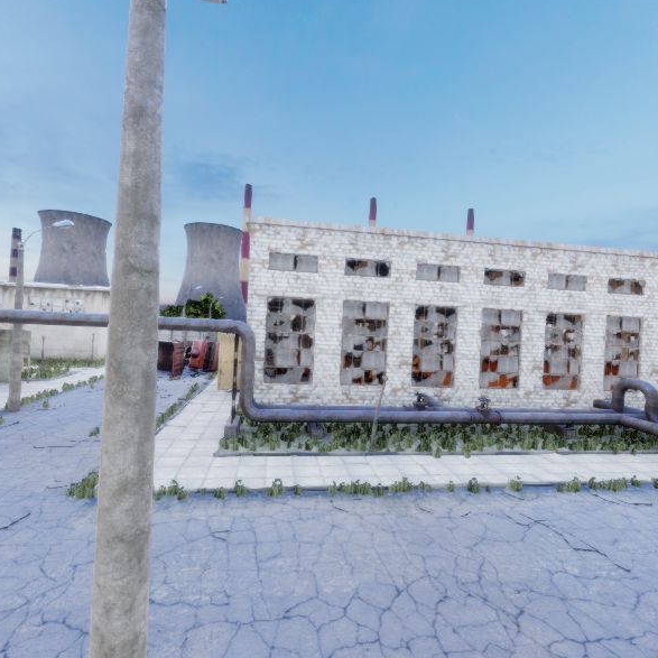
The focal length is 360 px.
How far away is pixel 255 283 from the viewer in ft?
67.9

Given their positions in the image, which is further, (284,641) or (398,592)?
(398,592)

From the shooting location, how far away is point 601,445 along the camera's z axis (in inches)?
714

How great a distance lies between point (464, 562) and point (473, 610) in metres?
1.48

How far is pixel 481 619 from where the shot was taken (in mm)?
6793

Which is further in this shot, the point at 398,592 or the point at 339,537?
the point at 339,537

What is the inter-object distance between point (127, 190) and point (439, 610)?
8.56m

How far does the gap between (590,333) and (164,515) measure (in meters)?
26.6

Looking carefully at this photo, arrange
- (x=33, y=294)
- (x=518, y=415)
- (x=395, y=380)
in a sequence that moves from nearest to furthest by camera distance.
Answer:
1. (x=518, y=415)
2. (x=395, y=380)
3. (x=33, y=294)

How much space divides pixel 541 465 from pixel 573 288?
112 feet

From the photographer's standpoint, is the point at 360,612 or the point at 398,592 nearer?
the point at 360,612

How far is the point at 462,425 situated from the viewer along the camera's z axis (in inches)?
744

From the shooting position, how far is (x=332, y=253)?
2134 centimetres

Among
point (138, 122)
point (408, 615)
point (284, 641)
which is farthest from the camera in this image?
point (408, 615)

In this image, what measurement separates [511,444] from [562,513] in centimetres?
612

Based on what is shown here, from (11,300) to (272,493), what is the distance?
138 feet

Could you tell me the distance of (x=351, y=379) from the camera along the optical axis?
24.7 m

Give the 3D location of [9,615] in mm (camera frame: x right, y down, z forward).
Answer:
(-5619, 5046, 6305)

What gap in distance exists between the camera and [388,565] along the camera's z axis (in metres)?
8.18

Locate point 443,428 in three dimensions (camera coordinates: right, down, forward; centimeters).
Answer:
(606, 529, 1911)

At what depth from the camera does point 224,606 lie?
266 inches

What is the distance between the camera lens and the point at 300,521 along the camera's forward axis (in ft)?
32.1

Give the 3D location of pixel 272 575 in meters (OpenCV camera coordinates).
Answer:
(-1.19, 5.24, 7.66)
